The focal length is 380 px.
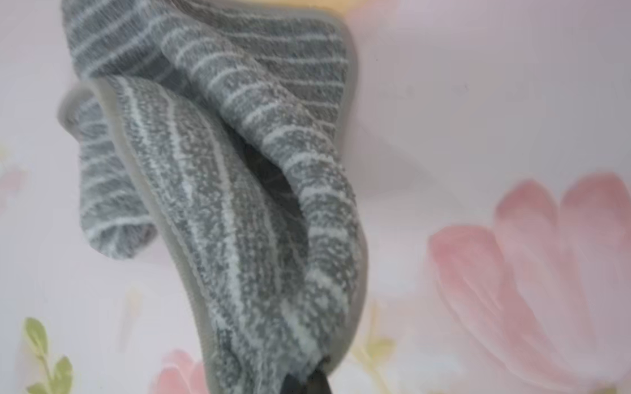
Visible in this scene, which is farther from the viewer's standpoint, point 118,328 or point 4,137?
point 4,137

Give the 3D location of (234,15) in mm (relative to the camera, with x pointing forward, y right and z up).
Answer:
(228, -51, 105)

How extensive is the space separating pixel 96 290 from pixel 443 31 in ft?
0.84

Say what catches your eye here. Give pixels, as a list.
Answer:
- dishcloth (233,141)

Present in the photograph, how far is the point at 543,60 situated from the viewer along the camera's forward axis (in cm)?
20.8

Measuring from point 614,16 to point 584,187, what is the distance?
8.7 centimetres

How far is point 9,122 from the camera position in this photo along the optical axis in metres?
0.26

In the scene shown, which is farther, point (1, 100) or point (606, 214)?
point (1, 100)

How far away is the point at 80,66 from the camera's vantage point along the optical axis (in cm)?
22.1

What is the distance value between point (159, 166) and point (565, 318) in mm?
204

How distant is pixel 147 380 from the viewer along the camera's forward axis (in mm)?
229

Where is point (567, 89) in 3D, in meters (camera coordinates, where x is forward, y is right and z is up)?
(0.206, 0.133, 0.054)

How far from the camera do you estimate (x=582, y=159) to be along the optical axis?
203 mm

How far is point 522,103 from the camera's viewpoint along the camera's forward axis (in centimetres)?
20.9

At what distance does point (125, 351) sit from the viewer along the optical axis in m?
0.23

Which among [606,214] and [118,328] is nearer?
[606,214]

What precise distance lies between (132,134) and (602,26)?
9.42 inches

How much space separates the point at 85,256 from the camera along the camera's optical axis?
0.786 feet
